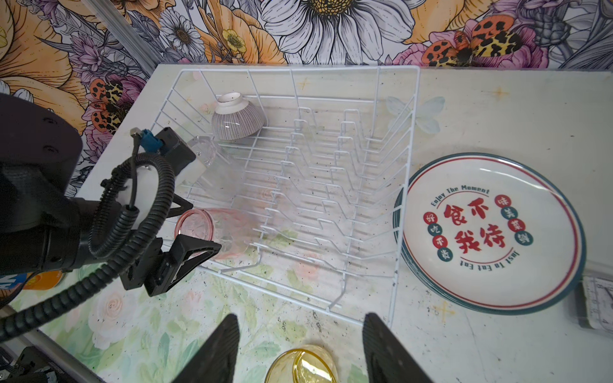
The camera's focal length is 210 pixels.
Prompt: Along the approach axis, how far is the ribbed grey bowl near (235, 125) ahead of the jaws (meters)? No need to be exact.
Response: 0.38 m

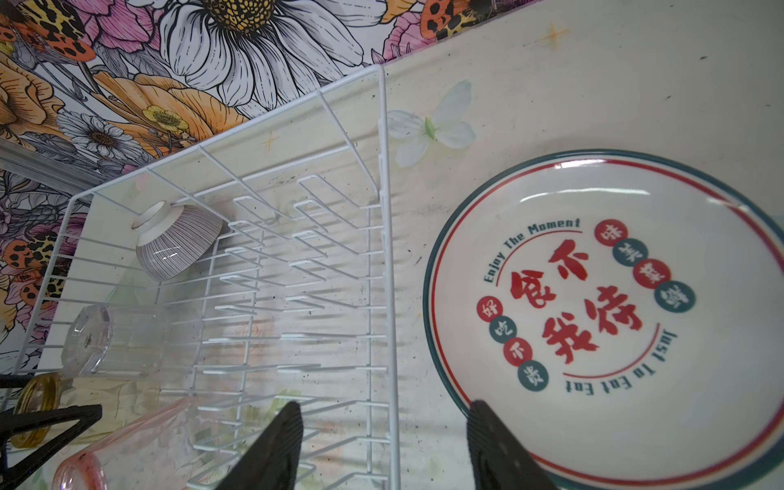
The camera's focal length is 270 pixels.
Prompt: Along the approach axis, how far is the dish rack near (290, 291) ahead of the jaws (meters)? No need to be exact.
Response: 0.22 m

